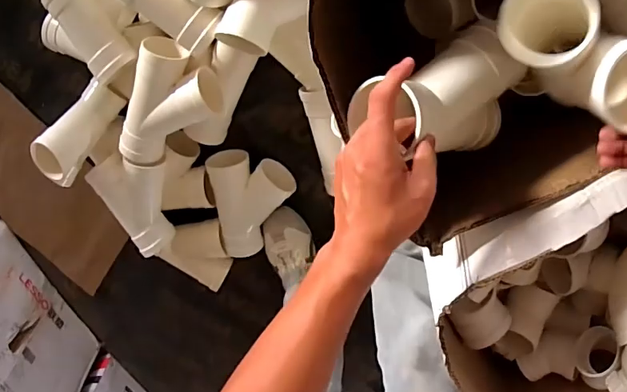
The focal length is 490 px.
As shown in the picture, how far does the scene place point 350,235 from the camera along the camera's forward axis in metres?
0.39

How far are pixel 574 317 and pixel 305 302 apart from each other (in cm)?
55.5

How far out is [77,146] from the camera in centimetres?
74.9

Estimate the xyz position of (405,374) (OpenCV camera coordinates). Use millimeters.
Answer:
(112, 229, 590)

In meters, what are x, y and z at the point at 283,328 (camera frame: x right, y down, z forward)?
(-0.025, 0.100, 0.366)

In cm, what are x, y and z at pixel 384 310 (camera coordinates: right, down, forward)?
(10.5, 17.5, 73.0)

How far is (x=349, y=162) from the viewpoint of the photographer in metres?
0.40

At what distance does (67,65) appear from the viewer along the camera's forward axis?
0.88 meters

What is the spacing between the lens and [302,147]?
2.982 feet

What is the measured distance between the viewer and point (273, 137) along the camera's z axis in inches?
36.03

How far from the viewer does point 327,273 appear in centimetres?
38.3

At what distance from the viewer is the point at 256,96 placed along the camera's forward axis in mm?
849

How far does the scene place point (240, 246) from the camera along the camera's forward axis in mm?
944
